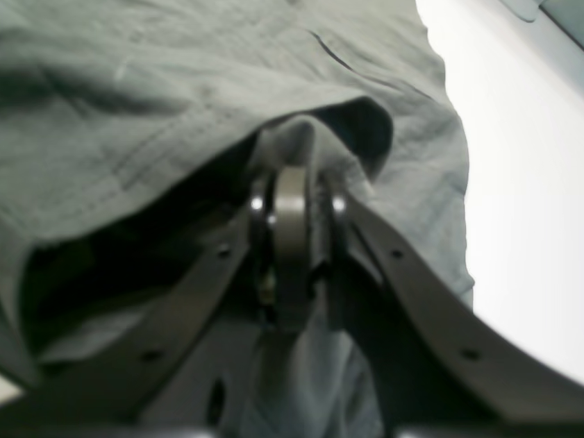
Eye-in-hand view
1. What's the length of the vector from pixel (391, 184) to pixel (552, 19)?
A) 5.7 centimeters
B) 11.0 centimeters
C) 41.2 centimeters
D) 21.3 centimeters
C
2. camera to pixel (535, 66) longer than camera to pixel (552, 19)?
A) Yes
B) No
B
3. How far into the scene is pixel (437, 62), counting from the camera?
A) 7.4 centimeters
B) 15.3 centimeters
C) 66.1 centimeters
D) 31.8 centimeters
D
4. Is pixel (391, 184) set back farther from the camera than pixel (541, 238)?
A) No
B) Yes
A
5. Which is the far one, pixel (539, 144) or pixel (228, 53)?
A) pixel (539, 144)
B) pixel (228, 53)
A
